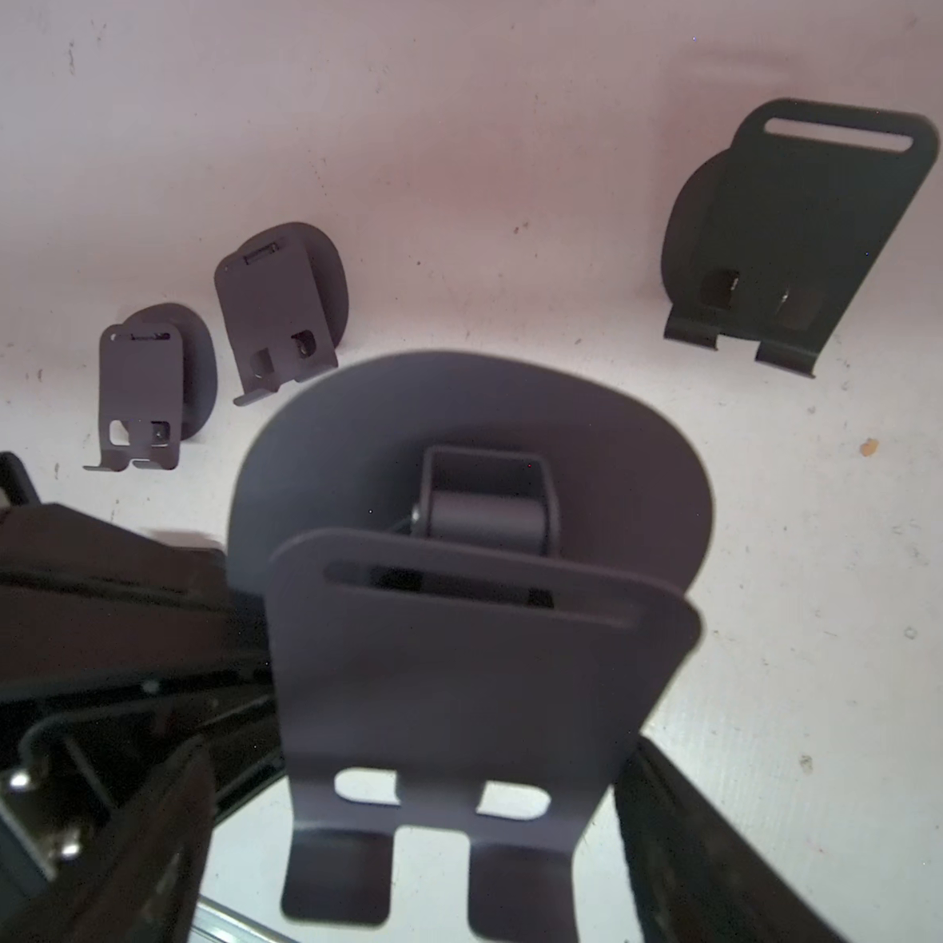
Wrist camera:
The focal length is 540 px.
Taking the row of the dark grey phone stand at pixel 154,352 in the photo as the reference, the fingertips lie below it.
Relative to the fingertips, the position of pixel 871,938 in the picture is lower.
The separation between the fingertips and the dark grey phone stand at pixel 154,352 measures 303 mm.
